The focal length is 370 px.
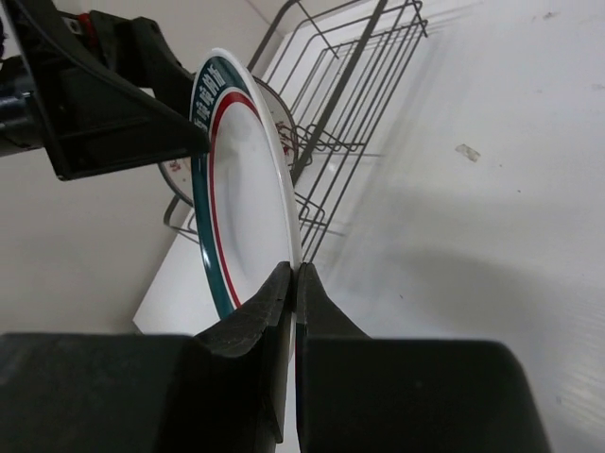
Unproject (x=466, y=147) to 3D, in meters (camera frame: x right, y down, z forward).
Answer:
(0.158, -0.077, 0.374)

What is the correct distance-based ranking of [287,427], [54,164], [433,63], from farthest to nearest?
[433,63] > [54,164] > [287,427]

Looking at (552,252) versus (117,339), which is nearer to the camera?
(117,339)

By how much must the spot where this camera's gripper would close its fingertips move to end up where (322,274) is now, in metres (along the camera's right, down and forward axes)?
(0.020, 0.039, 0.282)

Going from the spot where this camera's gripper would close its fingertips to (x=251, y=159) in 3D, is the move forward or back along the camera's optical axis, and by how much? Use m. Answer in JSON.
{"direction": "forward", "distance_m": 0.061}

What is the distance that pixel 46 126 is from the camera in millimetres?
197

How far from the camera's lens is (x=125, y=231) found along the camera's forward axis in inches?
27.89

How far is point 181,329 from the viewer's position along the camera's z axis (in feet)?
1.910

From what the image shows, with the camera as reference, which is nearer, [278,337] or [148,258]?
[278,337]

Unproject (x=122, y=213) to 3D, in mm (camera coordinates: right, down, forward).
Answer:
(-358, -19, 701)

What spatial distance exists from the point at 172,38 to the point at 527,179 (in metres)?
0.679

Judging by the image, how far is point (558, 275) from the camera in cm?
27.0

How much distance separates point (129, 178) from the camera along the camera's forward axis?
700 millimetres

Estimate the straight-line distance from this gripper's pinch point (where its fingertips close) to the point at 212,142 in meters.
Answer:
0.140

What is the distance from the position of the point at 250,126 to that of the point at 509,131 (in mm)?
270

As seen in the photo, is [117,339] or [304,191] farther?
[304,191]

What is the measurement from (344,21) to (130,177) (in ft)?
1.617

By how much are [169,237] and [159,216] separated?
0.049m

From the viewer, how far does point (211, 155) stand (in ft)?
0.847

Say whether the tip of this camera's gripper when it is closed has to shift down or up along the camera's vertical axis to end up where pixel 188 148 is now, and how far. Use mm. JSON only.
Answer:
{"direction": "up", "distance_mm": 62}

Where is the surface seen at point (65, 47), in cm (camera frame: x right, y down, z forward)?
(-12.6, -9.1, 18.9)

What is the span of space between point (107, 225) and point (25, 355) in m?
0.745

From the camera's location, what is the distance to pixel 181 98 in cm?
28.3

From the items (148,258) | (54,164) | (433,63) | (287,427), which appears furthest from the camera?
(148,258)

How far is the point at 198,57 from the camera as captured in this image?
0.746 m

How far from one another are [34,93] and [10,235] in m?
0.539

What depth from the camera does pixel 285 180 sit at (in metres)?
0.149
